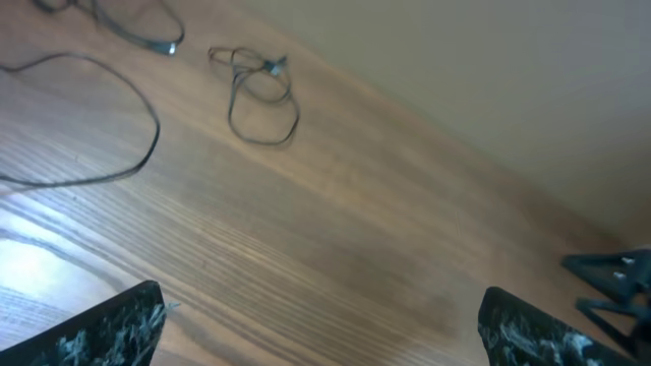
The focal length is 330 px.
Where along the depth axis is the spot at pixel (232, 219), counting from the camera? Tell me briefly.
About 42.9 cm from the camera.
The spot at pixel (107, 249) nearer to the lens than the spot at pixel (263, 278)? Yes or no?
yes
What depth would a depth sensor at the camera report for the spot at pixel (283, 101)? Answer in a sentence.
The spot at pixel (283, 101) sits about 60.5 cm away.
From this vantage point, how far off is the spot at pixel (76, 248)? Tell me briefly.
Depth: 33.2 cm.
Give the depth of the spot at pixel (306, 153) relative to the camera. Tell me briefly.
55.8 cm.
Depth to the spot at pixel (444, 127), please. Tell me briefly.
Roughly 82.2 cm.
